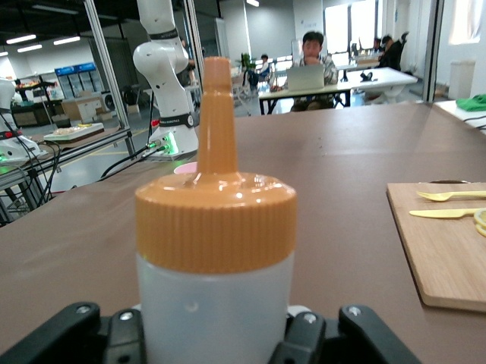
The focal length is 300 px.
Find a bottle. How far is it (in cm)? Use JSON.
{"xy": [217, 251], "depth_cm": 7.3}
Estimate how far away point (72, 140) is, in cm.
170.0
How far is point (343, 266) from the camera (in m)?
0.429
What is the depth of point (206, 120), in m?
0.090
